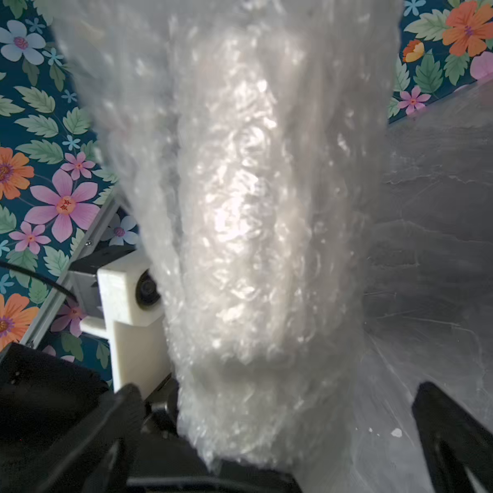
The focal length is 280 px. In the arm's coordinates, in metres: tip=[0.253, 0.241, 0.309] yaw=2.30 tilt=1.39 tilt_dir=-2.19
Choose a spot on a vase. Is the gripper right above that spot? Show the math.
Vase: at (244, 204)
Going straight down, the gripper lands: right of the picture
Gap right in the picture: about 0.041 m (measured parallel to the ground, though from here the point appears left of the landing spot)
Gap up in the picture: about 0.024 m
Picture right, in the arm's axes = (cos(yaw), sin(yaw)) = (cos(2.30), sin(2.30)) = (-0.666, 0.746)
Picture up, in the arm's axes = (-sin(yaw), cos(yaw)) = (-0.746, -0.666)
Move = gap right * picture right + gap up * picture up = 0.041 * (-0.666, 0.746) + 0.024 * (-0.746, -0.666) = (-0.045, 0.015) m
New position = tip + move = (0.253, 0.241) + (-0.045, 0.015) = (0.208, 0.256) m
Distance to move = sqrt((-0.045)^2 + 0.015^2) = 0.047 m
Lined up (within 0.02 m)? 0.047 >= 0.02, so no
